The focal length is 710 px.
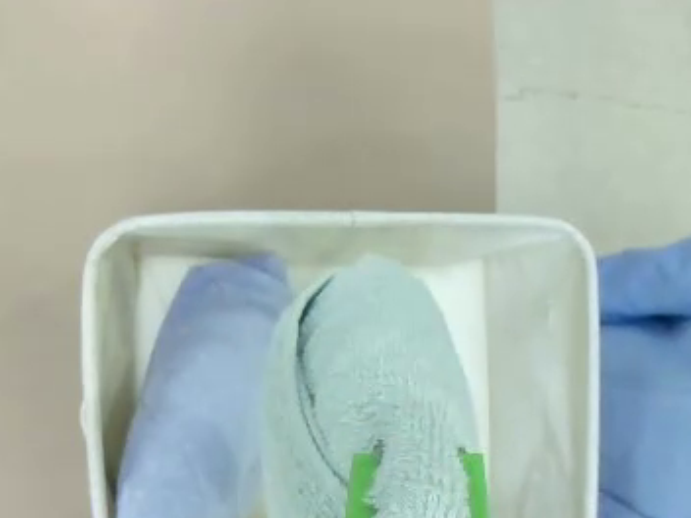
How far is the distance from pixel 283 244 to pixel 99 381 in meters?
0.137

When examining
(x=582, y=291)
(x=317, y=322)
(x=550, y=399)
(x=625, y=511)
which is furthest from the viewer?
(x=625, y=511)

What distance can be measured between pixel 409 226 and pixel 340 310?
205 mm

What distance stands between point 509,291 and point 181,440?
0.813 ft

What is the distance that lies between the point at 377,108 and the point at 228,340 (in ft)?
0.714

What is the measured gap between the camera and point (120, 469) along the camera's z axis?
0.368m

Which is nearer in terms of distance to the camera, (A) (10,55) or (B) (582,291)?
(B) (582,291)

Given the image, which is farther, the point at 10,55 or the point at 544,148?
the point at 544,148

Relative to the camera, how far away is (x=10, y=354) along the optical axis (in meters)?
0.462

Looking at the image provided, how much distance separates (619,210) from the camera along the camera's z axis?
5.025 feet

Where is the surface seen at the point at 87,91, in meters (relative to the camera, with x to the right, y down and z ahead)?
(-0.185, -0.121, 0.481)

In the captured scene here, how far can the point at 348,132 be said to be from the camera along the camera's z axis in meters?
0.516

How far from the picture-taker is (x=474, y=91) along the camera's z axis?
53.6cm

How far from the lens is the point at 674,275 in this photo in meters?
0.578

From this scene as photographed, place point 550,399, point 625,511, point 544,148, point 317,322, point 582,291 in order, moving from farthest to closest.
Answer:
point 544,148 → point 625,511 → point 550,399 → point 582,291 → point 317,322

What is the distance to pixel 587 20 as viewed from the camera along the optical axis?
1.536 meters

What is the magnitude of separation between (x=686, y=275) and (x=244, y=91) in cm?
39.5

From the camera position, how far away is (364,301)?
0.606 ft

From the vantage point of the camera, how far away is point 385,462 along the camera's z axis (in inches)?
5.28

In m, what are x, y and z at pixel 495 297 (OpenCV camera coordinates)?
(0.108, 0.027, 0.504)

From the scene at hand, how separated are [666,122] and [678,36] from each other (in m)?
0.242

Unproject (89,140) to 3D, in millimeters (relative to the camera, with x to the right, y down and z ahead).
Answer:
(-182, -85, 480)

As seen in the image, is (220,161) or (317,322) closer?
(317,322)
